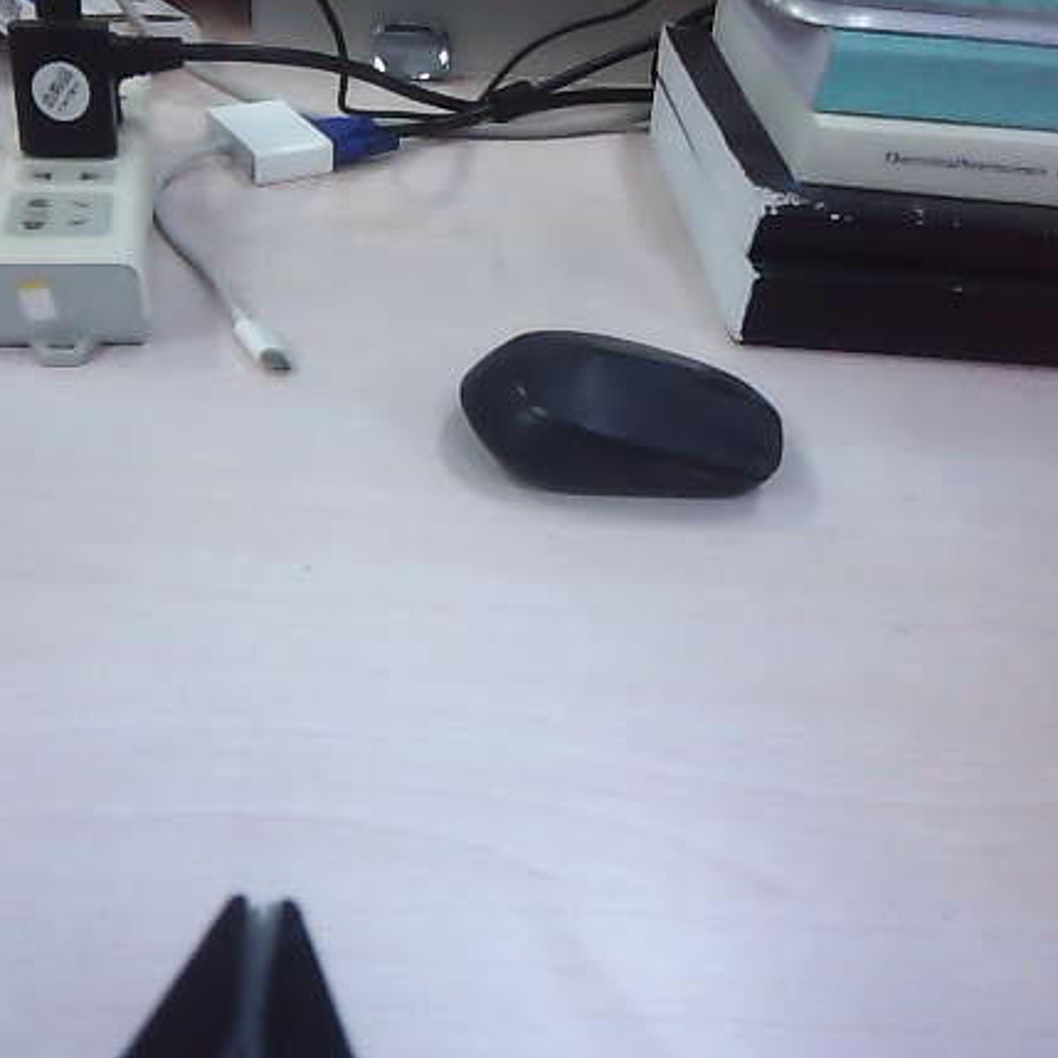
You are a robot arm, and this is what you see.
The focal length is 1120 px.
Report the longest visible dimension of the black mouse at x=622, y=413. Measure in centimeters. roughly 9.7 centimeters
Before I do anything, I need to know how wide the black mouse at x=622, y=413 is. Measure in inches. roughly 1.9 inches
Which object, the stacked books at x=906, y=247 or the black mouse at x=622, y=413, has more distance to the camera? the stacked books
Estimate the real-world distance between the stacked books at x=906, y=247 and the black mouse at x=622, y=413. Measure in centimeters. roughly 15.5 centimeters
